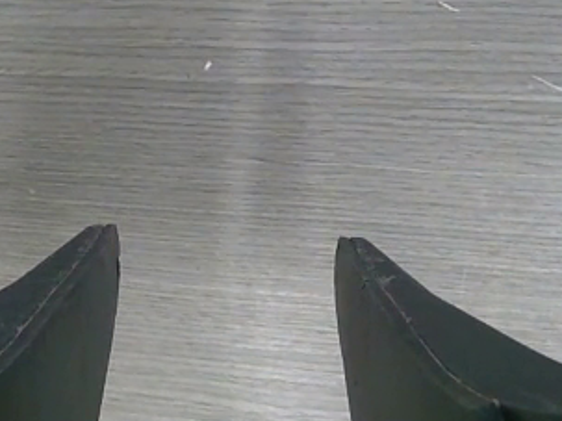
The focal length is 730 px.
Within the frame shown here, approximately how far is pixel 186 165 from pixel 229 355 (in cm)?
7.9

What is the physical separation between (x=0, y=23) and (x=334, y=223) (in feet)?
0.53

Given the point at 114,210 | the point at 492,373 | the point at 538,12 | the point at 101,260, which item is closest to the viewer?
the point at 492,373

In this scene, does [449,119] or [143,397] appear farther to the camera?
[143,397]

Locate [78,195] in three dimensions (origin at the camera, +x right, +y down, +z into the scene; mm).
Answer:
(-85, -6, 299)

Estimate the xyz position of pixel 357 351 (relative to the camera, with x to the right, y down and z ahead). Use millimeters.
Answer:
(12, 23, 123)

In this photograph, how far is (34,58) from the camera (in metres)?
0.29

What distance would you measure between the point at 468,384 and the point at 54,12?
10.38 inches

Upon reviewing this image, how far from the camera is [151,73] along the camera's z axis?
0.955 ft

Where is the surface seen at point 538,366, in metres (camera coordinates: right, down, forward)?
(0.029, 0.017, 0.084)

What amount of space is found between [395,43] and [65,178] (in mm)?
145

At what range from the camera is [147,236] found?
0.30 m

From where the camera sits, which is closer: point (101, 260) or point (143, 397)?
point (101, 260)

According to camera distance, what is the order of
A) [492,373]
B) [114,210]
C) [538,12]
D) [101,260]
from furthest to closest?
[114,210] → [538,12] → [101,260] → [492,373]

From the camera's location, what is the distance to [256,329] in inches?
11.76

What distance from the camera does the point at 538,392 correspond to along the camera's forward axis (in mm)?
73

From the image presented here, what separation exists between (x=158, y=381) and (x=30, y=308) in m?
0.21

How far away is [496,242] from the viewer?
0.29 meters

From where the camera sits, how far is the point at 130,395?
307 millimetres

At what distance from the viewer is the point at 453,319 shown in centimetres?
10.0

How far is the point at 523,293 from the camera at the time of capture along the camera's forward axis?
0.943 ft

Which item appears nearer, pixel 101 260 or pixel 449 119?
pixel 101 260

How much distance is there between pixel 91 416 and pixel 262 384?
0.592 ft
